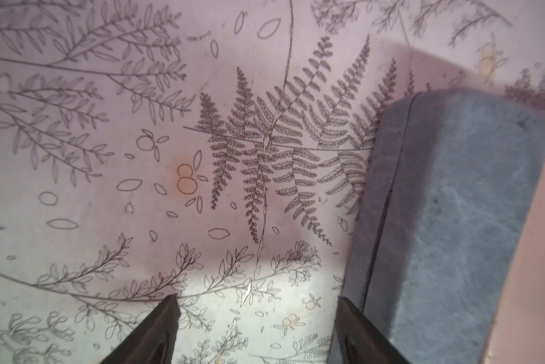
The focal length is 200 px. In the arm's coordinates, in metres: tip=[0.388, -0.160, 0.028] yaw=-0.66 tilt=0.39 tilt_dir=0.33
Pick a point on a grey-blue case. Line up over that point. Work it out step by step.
Grey-blue case: pixel (450, 220)
Where the gripper would land: (256, 282)
Gap right in the image ≈ 0.077 m
Gap up in the image ≈ 0.038 m
Image right, in the arm's axes = (cos(yaw), sin(yaw)) = (cos(-0.66), sin(-0.66)) = (0.790, -0.613)
Image up, in the arm's axes = (-sin(yaw), cos(yaw)) = (0.613, 0.790)
Move = gap right * image right + gap up * image up = 0.077 * (0.790, -0.613) + 0.038 * (0.613, 0.790) = (0.084, -0.017) m
New position = tip + move = (0.388, -0.160) + (0.084, -0.017) = (0.472, -0.177) m
Length of the move = sqrt(0.084^2 + (-0.017)^2) = 0.086 m
Lined up to begin with (within 0.02 m)? 0.086 >= 0.02, so no
